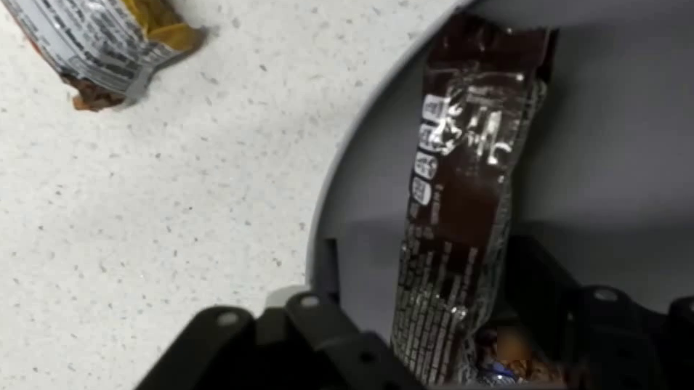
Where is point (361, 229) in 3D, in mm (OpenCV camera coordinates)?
(5, 12, 190)

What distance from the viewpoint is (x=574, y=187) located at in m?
0.18

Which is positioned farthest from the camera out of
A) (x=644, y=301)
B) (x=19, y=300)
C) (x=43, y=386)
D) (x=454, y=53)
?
(x=43, y=386)

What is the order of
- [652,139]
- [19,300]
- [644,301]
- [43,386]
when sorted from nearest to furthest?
1. [652,139]
2. [644,301]
3. [19,300]
4. [43,386]

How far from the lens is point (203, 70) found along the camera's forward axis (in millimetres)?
185

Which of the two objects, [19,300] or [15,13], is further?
[19,300]

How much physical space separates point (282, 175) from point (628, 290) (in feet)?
0.43

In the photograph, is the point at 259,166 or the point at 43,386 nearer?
the point at 259,166

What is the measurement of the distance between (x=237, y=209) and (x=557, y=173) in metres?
0.12

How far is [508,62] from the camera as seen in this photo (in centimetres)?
14.3

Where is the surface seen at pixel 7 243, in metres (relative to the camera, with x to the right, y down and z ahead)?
(-0.152, 0.022, 0.231)

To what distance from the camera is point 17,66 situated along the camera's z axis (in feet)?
0.64

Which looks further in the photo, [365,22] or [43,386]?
[43,386]

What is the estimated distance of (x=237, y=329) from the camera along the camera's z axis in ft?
0.36

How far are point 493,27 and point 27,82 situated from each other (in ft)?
0.55

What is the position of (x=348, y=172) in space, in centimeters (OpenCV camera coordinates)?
(0.0, -0.7, 17.7)

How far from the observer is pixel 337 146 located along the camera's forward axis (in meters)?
0.19

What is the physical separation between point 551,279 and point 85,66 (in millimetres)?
152

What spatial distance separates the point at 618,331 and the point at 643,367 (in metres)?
0.01

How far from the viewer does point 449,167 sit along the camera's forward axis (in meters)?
0.15

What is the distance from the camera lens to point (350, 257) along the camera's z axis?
7.67 inches

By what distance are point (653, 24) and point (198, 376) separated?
15.3 cm

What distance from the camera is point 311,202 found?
20.0 centimetres
